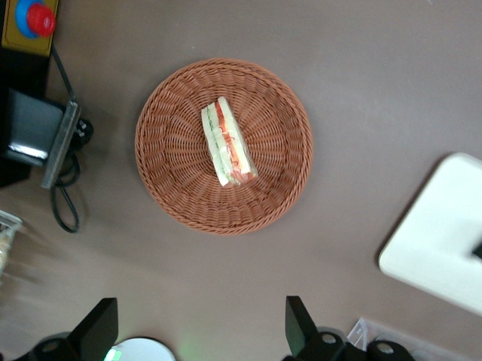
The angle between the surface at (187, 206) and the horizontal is 56 degrees.
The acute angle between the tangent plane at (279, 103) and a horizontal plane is 65 degrees.
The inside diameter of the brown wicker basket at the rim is 10.8 inches.
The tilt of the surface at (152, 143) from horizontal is 58 degrees.
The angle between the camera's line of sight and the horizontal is 74 degrees.
